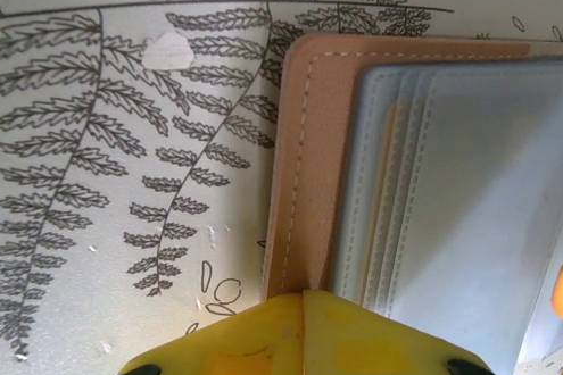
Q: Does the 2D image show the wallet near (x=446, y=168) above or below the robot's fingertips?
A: Above
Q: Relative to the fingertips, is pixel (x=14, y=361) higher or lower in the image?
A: Lower
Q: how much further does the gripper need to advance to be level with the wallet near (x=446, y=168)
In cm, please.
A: 1.9 centimeters
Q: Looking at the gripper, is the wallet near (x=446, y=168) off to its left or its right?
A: Right
